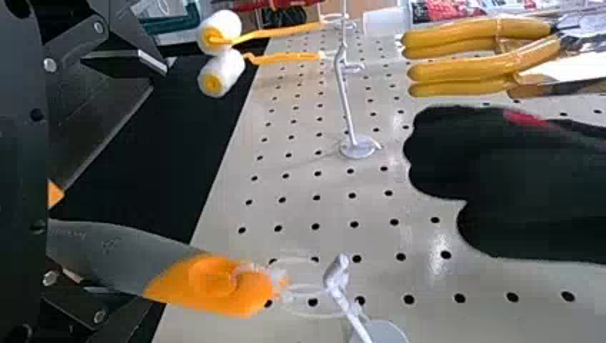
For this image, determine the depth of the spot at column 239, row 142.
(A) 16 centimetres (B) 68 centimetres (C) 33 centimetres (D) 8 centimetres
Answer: C
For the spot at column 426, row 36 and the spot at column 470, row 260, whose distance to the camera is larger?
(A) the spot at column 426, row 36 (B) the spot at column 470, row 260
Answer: A
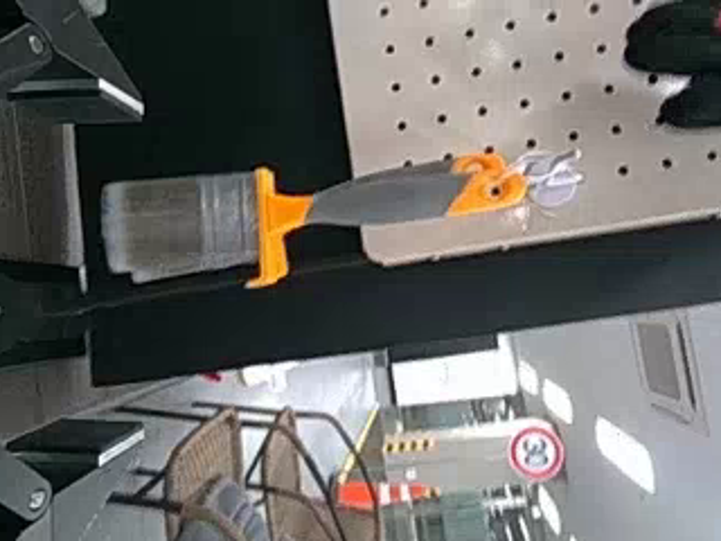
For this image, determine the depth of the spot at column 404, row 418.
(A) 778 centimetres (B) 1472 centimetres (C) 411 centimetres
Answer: C
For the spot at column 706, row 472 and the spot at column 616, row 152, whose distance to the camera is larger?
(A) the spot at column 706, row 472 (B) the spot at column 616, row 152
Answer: A
